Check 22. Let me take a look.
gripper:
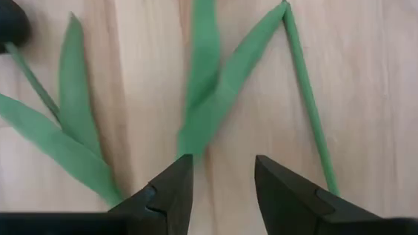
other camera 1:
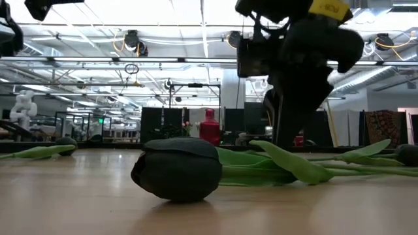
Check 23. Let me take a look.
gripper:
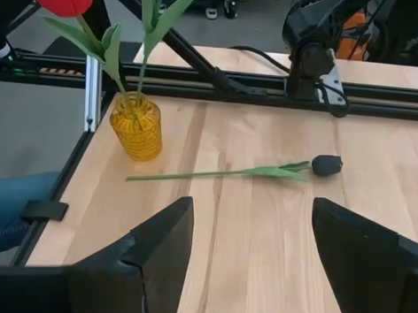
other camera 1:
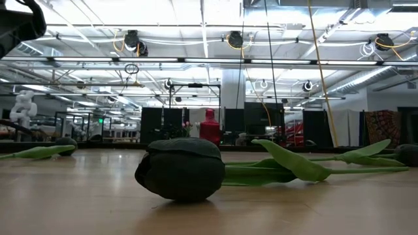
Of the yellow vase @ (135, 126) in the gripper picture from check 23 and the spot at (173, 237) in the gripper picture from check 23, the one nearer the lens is the spot at (173, 237) in the gripper picture from check 23.
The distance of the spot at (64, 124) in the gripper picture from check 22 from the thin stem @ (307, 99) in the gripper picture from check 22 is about 0.133 meters.
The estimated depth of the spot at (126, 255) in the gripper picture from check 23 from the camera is 0.063 meters.
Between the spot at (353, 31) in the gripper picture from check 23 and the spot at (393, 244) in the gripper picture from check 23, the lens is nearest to the spot at (393, 244) in the gripper picture from check 23.
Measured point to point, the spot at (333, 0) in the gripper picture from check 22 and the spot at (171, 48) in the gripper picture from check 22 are 0.087 meters apart.
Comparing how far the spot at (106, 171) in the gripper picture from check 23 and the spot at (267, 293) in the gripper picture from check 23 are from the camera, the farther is the spot at (106, 171) in the gripper picture from check 23.
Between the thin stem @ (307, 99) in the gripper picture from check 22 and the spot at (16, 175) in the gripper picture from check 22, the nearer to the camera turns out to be the thin stem @ (307, 99) in the gripper picture from check 22.
